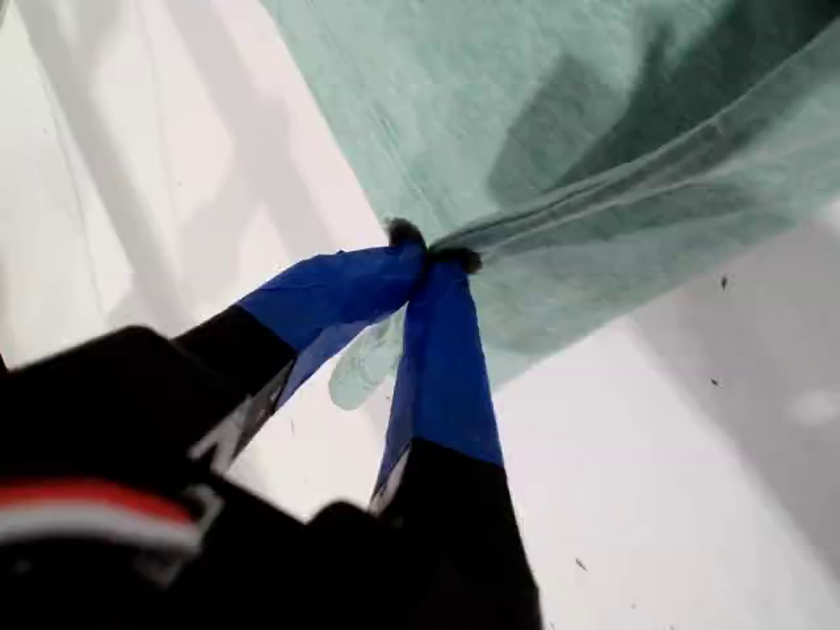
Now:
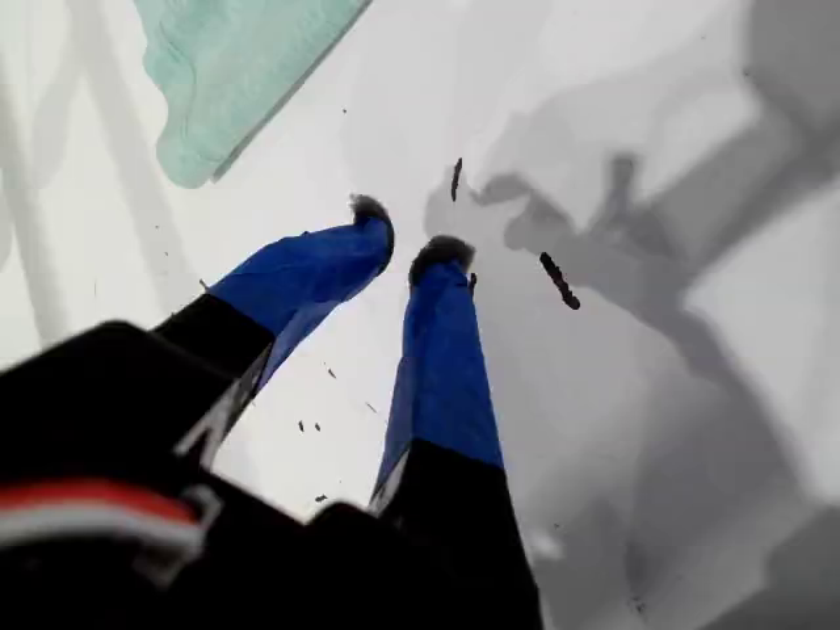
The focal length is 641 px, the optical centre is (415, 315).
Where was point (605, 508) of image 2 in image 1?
out of view
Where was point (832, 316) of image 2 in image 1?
out of view
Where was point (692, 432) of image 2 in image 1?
out of view
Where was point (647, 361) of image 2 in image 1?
out of view
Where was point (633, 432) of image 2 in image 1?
out of view
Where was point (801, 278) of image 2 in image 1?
out of view
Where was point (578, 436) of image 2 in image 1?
out of view
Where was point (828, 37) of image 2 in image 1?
out of view
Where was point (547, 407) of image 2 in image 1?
out of view
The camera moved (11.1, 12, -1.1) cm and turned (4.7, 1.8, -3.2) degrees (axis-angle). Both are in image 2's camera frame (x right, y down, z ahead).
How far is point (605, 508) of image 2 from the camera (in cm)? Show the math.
Same point in image 1: out of view, so can't triangulate
Estimated depth ≈ 17.5 cm
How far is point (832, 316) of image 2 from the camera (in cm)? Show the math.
Same point in image 1: out of view, so can't triangulate
Estimated depth ≈ 13.4 cm
